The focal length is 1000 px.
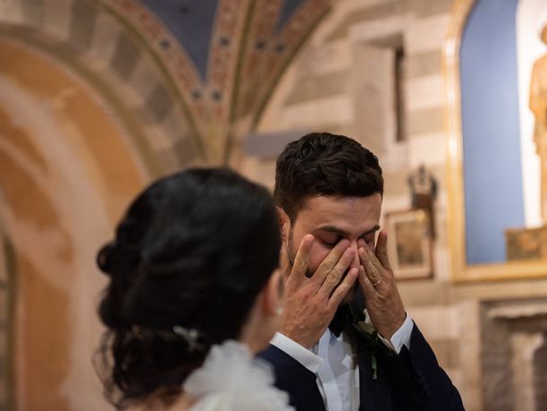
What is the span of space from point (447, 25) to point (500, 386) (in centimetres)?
310

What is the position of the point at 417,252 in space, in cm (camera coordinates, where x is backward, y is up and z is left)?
(-861, -41, -124)

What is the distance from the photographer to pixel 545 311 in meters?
8.06

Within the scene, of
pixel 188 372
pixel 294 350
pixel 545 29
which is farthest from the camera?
pixel 545 29

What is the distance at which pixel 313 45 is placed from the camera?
978 centimetres

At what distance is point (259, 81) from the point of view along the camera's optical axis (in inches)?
398

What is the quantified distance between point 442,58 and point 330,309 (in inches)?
244

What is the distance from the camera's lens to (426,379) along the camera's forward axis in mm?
2859

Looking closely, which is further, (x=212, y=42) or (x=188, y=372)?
(x=212, y=42)

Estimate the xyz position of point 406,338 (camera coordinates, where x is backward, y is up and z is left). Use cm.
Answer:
(-288, -38, -38)

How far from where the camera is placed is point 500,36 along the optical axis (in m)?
8.62

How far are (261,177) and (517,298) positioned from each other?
2.93 m

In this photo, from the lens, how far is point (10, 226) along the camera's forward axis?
38.5ft

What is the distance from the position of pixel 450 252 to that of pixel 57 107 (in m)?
4.59

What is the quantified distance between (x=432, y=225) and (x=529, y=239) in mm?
849

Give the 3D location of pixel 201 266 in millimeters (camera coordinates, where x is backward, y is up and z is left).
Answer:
(-1908, -116, 137)

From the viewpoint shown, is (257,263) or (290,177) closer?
(257,263)

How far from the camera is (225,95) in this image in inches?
400

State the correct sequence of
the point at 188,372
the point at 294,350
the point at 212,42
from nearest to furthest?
the point at 188,372, the point at 294,350, the point at 212,42

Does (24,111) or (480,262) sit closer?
(480,262)

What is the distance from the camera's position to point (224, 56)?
10034 mm

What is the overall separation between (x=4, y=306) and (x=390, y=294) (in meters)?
9.78

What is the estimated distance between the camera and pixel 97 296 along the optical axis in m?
2.15
